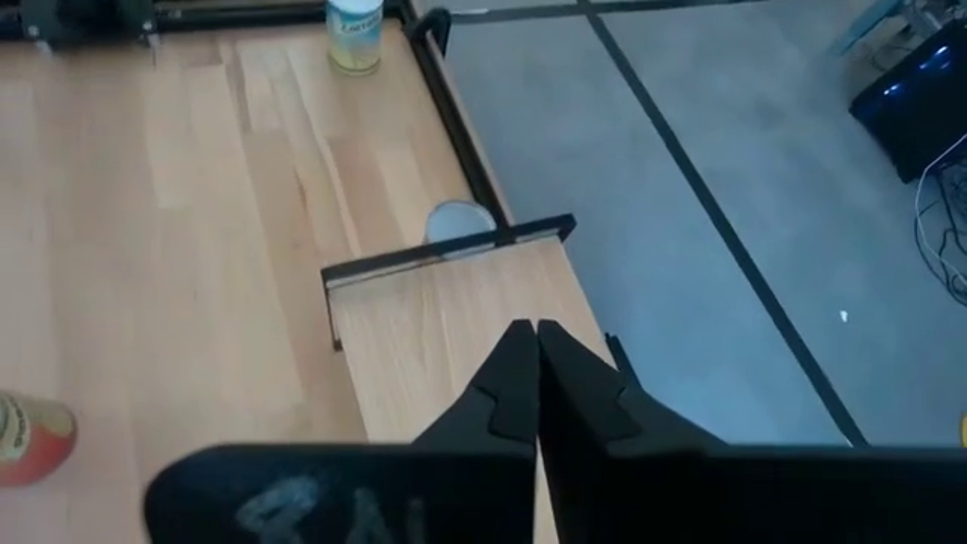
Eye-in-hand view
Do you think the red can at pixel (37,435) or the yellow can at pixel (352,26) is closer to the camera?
the red can

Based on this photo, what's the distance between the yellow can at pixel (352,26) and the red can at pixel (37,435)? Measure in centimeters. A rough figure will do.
50 centimeters

